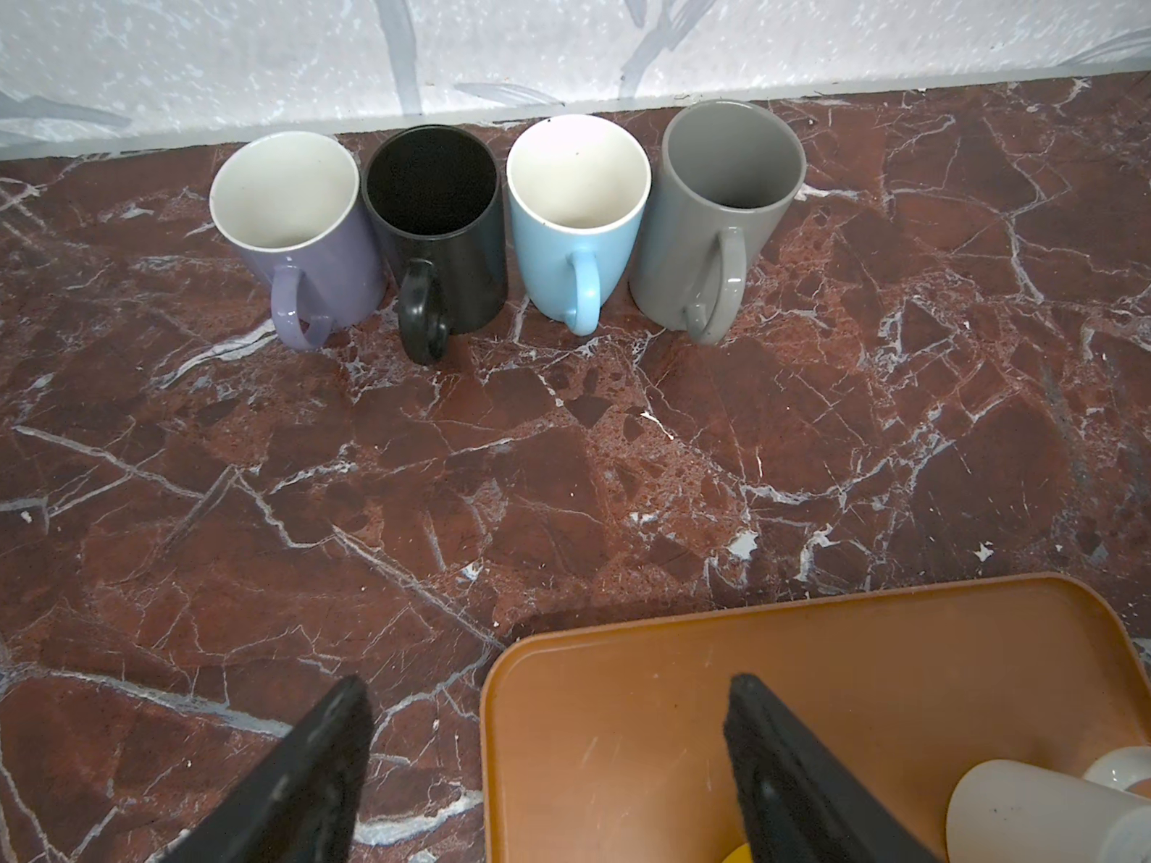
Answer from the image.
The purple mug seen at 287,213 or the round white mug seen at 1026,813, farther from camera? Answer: The purple mug is the farther one.
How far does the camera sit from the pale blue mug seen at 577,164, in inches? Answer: That's 12.2 in.
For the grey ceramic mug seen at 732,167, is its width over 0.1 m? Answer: No.
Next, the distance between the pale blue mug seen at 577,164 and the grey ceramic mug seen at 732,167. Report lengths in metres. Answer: Estimated: 0.097 m.
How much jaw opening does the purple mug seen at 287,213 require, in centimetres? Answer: 7.3 cm wide.
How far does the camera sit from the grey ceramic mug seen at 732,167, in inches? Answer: Somewhere near 12.1 in.
